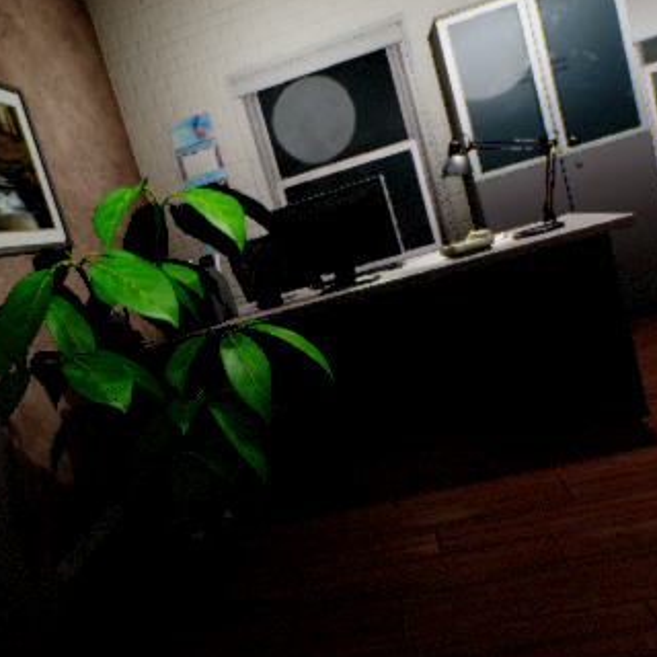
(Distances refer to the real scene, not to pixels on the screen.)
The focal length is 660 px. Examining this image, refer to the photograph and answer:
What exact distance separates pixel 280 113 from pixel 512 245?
2.96 metres

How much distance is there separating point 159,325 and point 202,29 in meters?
3.04

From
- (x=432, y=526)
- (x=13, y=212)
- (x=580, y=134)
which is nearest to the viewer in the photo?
(x=432, y=526)

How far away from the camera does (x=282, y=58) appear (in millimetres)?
4802

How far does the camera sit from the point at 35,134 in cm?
348

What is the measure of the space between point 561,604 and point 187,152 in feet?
13.7

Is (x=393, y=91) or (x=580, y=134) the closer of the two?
(x=580, y=134)

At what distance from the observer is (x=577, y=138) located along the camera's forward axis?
4.33 meters

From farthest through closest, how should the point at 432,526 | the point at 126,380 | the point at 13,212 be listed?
the point at 13,212 → the point at 432,526 → the point at 126,380

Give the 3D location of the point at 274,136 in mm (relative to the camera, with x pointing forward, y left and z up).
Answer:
(5144, 451, 1502)

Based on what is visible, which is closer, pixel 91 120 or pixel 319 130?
pixel 91 120

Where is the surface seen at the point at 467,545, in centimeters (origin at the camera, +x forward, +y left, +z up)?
(226, -46, -73)

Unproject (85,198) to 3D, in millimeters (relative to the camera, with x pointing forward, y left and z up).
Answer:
(3957, 1522, 807)

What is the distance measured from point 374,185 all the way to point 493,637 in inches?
68.8

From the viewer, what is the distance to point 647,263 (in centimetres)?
443

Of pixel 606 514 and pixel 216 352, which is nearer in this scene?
pixel 606 514

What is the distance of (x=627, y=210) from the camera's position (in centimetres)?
438

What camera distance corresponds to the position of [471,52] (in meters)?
4.28

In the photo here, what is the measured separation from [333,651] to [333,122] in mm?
4090

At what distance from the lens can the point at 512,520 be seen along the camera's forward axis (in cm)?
235

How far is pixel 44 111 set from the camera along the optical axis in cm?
371

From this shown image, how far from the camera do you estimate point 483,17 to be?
13.9 ft

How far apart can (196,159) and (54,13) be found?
1359 mm
